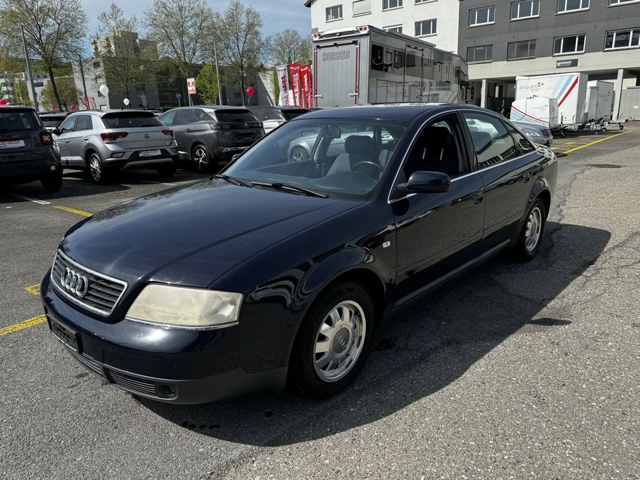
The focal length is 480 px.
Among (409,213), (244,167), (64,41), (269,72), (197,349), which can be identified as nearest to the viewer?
(197,349)

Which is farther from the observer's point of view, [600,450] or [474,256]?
[474,256]

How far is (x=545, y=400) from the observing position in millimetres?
2723

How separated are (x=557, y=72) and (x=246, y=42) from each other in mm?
32189

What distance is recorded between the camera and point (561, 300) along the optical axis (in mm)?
4105

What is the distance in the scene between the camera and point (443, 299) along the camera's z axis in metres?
4.16

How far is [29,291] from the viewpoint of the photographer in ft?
14.5

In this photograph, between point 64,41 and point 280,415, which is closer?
point 280,415

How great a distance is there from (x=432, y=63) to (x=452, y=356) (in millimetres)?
15536

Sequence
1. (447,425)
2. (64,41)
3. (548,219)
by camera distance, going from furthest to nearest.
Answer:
1. (64,41)
2. (548,219)
3. (447,425)

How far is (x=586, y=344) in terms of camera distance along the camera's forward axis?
3.35 m

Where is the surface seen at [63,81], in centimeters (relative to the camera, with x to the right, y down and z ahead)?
(-3085, -1906, 5809)

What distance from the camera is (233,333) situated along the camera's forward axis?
7.18 ft

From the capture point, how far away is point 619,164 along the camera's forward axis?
41.0 ft

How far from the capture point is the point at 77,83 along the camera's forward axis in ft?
221

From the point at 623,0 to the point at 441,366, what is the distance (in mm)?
47381

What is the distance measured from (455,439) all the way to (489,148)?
2.66 meters

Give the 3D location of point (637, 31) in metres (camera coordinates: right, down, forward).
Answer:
(25.29, -16.67, 38.50)

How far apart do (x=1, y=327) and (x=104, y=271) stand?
1.96m

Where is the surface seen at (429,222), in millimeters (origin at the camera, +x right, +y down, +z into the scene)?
(745, -120, 3295)

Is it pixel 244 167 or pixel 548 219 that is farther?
pixel 548 219

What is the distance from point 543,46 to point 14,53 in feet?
137

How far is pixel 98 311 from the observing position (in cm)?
235
